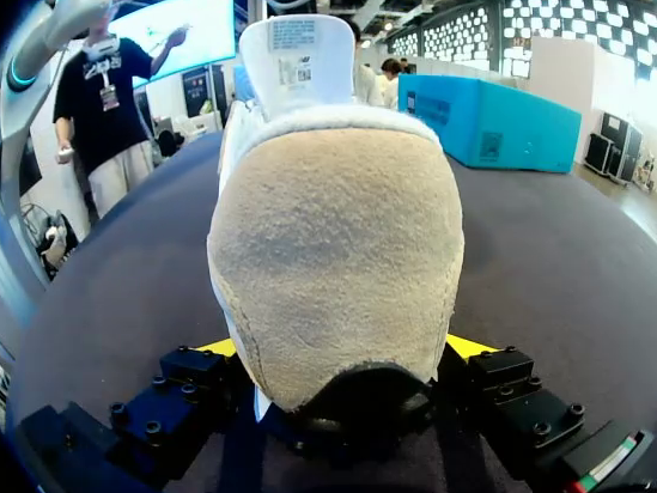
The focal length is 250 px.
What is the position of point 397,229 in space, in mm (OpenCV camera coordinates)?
(15, -4, 54)

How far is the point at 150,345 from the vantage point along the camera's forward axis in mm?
134

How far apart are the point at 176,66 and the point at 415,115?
1.717 m

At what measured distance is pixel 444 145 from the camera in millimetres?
383

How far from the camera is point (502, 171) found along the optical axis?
31.9cm

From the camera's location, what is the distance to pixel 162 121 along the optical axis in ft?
8.977

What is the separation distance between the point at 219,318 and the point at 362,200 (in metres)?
0.141

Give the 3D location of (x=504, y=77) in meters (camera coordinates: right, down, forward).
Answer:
(3.920, -3.917, 3.706)

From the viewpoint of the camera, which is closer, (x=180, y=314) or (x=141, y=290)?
(x=180, y=314)

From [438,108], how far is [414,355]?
45.5 cm

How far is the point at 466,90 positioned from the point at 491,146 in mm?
96

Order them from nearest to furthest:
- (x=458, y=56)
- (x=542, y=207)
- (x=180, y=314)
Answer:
(x=180, y=314)
(x=542, y=207)
(x=458, y=56)

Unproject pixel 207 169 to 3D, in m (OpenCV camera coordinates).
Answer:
(-0.227, -0.142, 0.415)

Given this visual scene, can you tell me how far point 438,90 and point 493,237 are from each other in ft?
1.051

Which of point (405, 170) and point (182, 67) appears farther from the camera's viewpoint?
point (182, 67)

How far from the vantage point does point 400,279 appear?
0.187ft

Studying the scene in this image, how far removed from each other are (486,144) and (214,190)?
406 millimetres

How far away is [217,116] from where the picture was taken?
388.0 cm

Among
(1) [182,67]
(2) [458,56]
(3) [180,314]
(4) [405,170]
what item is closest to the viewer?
(4) [405,170]

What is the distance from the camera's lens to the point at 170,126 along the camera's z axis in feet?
9.797

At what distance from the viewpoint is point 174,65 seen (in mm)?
1142

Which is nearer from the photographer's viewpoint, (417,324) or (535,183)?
(417,324)

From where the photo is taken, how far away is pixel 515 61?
337.7cm
